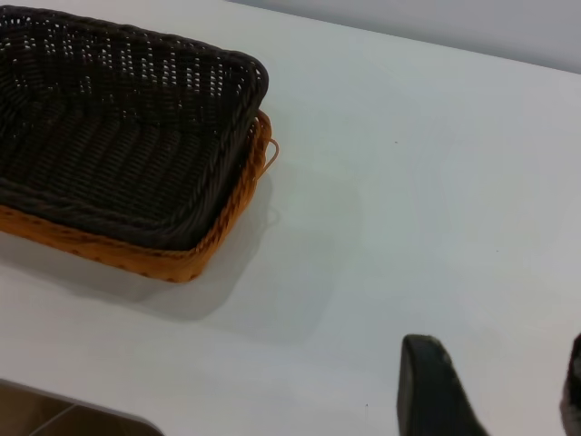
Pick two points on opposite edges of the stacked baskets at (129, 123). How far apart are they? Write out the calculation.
Physical size ≈ 23.2 cm
Endpoints: (99, 262), (150, 31)
Size in pixels = √((150 − 99)² + (262 − 31)²) = 237 px
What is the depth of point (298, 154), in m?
0.63
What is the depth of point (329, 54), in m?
0.73
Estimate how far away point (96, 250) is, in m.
0.49
